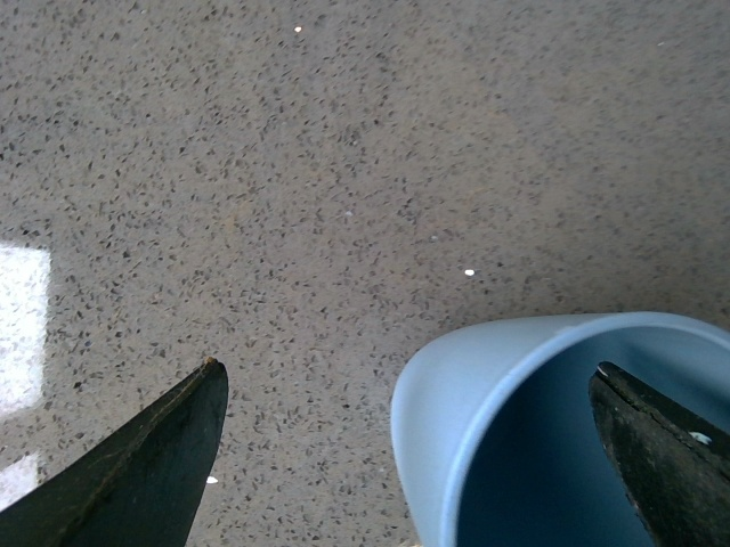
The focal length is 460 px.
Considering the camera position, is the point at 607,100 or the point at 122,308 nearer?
the point at 122,308

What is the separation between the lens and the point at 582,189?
20.0 centimetres

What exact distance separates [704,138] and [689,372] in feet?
0.55

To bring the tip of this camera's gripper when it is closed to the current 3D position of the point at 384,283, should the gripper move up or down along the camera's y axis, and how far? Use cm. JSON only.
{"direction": "up", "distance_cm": 2.0}

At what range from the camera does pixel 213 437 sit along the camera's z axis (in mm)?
94

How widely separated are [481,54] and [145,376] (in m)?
0.19

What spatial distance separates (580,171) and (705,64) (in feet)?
0.29

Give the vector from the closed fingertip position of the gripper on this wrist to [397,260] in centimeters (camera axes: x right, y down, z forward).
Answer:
(0.5, -2.9, 8.4)

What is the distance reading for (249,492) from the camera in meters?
0.17

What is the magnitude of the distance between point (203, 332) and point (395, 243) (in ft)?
0.27

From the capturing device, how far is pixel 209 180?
0.585 ft

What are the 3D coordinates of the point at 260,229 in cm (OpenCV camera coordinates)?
(-4.1, -2.0, 17.9)

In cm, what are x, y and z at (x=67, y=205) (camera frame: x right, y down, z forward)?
(-11.2, -2.8, 17.0)

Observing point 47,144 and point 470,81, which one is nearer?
point 47,144

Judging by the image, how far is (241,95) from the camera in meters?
0.18

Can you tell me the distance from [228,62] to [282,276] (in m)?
0.09

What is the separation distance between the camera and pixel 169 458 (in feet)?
0.25

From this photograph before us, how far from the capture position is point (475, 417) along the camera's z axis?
0.08 m

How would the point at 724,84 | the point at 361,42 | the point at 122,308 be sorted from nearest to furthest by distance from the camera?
the point at 122,308, the point at 361,42, the point at 724,84

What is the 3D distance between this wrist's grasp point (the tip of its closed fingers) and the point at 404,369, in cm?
7.5

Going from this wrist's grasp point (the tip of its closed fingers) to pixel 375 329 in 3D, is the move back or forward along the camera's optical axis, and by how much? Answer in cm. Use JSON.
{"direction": "forward", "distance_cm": 8.1}

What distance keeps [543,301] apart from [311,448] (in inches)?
4.44

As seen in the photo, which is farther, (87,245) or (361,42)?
(361,42)

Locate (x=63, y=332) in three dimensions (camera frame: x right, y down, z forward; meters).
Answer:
(-0.111, 0.019, 0.166)

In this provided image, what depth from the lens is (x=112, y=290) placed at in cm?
17.0

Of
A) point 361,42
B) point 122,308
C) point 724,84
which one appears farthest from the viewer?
point 724,84

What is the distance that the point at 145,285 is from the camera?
172mm
